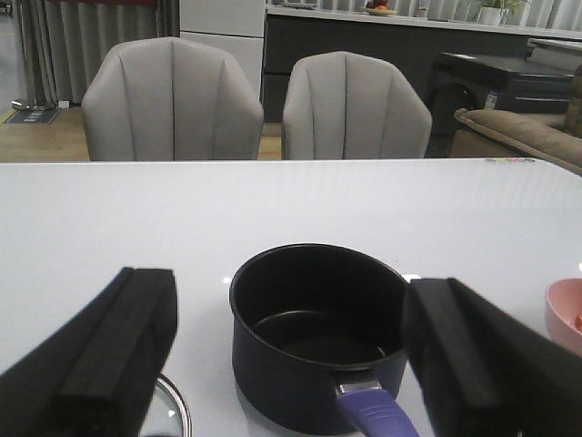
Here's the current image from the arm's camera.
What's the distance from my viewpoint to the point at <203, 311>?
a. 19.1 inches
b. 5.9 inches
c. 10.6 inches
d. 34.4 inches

a. 19.1 inches

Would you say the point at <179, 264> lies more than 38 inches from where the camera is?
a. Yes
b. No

b. No

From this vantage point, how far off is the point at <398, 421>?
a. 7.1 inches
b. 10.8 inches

b. 10.8 inches

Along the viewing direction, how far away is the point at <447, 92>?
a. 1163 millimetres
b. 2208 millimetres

b. 2208 millimetres

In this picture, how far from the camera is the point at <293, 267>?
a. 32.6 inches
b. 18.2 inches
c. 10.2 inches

b. 18.2 inches

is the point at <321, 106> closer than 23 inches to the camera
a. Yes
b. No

b. No

